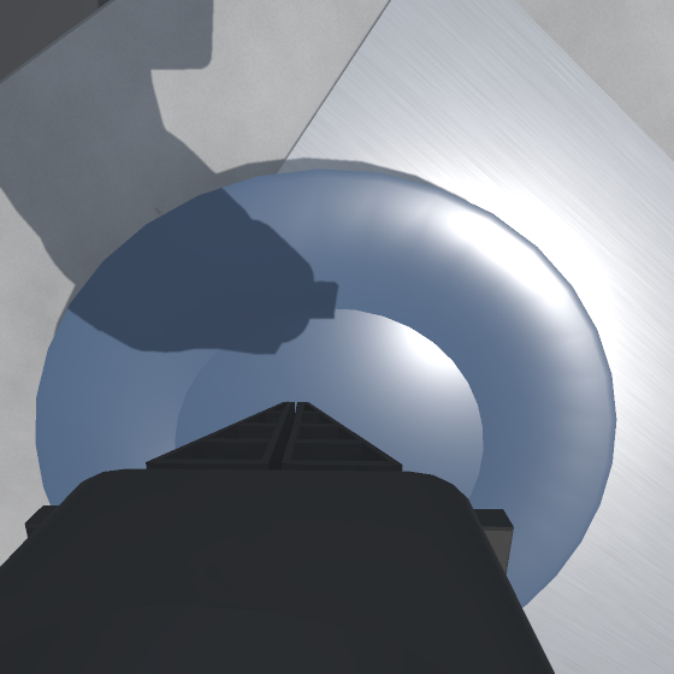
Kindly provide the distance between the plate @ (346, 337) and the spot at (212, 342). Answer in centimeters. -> about 5.5 centimetres
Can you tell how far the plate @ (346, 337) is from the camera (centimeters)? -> about 17.4 centimetres
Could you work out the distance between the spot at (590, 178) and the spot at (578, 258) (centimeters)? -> about 3.1 centimetres
